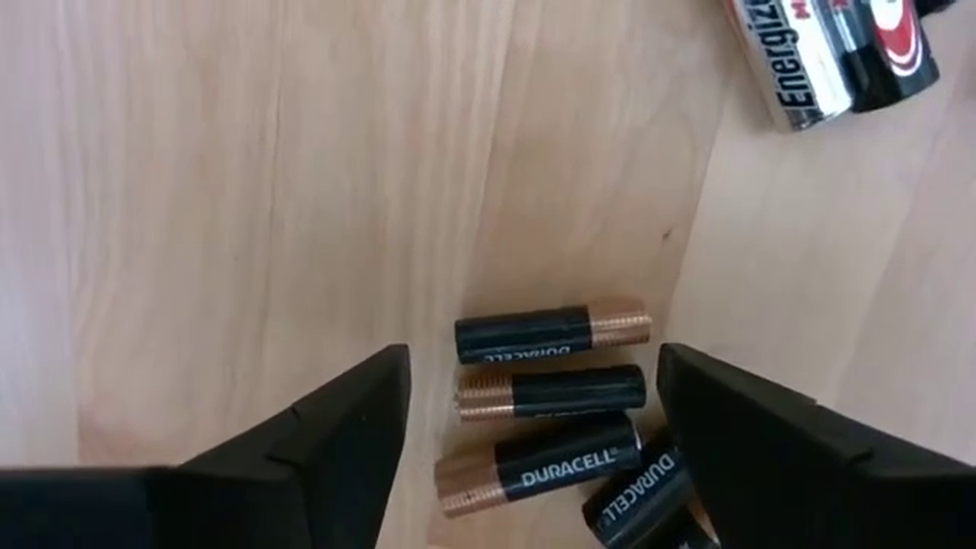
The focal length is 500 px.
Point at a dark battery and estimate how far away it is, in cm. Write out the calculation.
Position in the image: (601, 389)
Endpoints: (455, 399), (645, 387)
Span in pixels = sqrt((645 - 455)^2 + (399 - 387)^2) = 190 px
True span: about 4.2 cm
Distance = focal length * true span / span in pixels = 500 * 4.2 / 190 = 11.1 cm
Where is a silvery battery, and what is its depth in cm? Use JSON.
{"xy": [795, 52], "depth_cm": 8.9}
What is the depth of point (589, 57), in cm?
10.1
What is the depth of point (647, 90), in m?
0.102
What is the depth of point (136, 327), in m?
0.119
